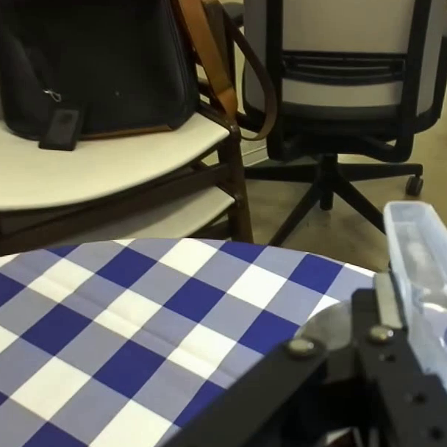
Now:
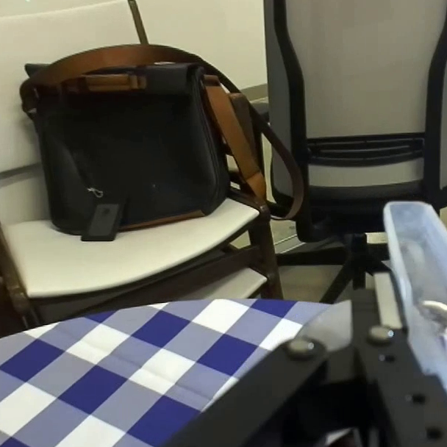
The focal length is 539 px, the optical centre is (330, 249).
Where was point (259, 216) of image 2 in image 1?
[230, 136]
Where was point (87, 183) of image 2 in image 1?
[44, 84]
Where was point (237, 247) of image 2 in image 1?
[205, 164]
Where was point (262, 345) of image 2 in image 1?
[230, 291]
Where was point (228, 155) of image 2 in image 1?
[197, 65]
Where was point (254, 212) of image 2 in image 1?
[224, 132]
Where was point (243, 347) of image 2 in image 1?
[211, 292]
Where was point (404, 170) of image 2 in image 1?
[382, 93]
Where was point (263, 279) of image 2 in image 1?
[231, 199]
